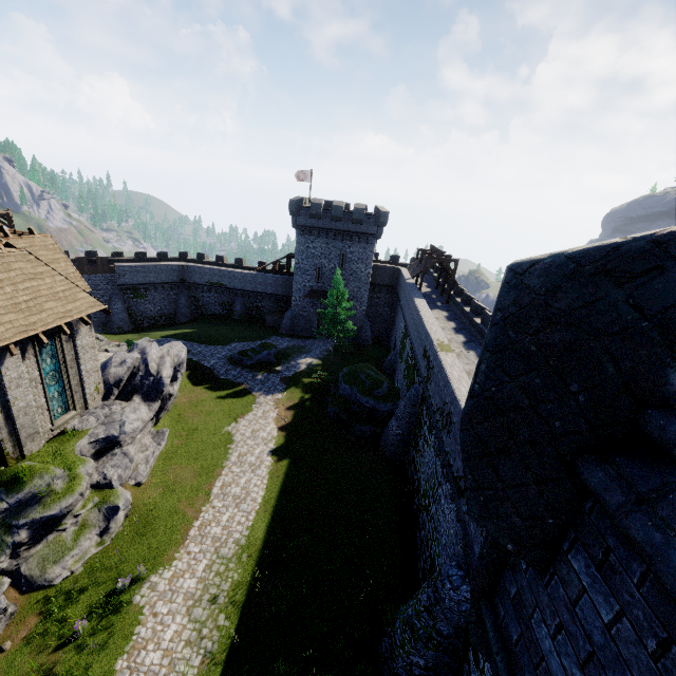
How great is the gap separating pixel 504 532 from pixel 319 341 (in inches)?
1677

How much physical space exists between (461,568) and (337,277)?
2804 centimetres

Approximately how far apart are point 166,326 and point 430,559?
44.7 metres

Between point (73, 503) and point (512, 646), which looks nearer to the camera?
point (512, 646)

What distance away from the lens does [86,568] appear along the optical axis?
611 inches

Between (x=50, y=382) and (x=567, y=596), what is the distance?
2198 cm

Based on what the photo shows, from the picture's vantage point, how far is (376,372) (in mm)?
33062

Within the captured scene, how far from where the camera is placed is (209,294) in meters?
49.7

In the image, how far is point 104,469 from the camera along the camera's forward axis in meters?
17.5

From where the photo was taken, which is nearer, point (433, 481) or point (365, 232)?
point (433, 481)

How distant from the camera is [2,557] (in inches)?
537

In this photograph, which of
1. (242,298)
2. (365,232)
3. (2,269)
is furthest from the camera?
(242,298)

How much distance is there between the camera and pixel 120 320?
44.7 metres

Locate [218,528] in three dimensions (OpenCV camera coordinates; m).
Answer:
(-6.46, 10.27, 18.20)

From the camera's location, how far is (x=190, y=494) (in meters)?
19.8

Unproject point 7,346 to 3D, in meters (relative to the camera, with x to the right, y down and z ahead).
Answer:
(-13.91, 0.38, 14.24)

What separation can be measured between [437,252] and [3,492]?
32.9m

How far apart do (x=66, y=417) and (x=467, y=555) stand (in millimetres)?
20355

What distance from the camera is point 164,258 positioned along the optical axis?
50031mm

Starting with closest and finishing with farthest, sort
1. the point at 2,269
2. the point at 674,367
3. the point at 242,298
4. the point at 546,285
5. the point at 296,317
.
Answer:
1. the point at 674,367
2. the point at 546,285
3. the point at 2,269
4. the point at 296,317
5. the point at 242,298

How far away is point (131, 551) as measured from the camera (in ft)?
54.0

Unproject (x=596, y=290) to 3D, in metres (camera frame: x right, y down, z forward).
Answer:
(1.26, -0.23, 1.65)

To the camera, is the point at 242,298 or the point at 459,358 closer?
the point at 459,358
